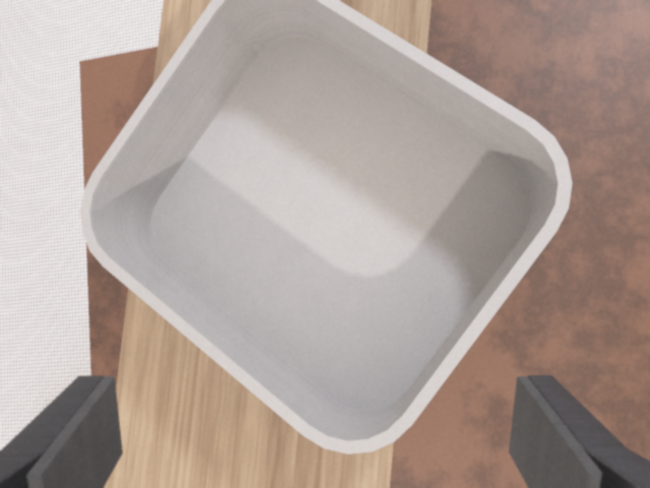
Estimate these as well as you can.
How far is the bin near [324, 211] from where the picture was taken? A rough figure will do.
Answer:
42 centimeters
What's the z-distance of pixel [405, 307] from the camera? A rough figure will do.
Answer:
40 centimeters
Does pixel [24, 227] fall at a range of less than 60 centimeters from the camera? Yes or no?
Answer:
No
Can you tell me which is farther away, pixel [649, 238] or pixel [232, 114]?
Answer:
Pixel [232, 114]
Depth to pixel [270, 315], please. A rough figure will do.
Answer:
42 centimeters
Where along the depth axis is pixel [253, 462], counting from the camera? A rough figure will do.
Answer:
42 centimeters
